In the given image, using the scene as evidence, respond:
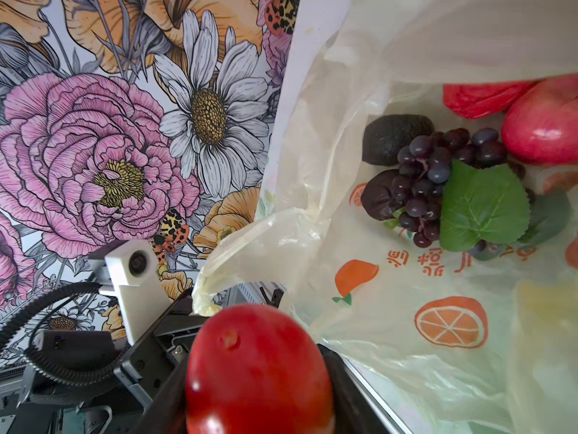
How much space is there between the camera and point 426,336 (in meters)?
0.226

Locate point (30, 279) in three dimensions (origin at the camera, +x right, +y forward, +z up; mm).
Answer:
(-518, 419, -115)

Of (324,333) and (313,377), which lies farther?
(324,333)

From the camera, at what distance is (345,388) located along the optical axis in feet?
0.222

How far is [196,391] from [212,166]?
55.2cm

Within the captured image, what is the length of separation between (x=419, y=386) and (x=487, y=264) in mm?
125

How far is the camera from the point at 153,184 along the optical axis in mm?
499

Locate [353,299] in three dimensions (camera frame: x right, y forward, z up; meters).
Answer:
(0.070, 0.280, -0.088)

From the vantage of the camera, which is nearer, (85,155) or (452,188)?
(452,188)

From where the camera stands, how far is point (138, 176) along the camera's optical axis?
475 mm

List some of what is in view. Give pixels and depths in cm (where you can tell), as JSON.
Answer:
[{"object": "strawberry", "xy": [479, 100], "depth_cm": 24.4}, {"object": "mangosteen", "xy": [379, 199], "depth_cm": 30.6}, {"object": "avocado", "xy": [392, 136], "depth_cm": 29.8}, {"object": "red-pink apple", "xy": [558, 120]}]

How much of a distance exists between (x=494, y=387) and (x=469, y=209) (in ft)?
0.421

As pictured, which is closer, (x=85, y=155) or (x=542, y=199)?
(x=542, y=199)

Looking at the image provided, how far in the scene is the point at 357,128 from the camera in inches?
6.13

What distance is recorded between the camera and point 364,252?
335 millimetres

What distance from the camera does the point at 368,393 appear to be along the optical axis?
374 millimetres

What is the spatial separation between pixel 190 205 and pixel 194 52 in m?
0.295

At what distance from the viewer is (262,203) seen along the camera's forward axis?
59.8 centimetres
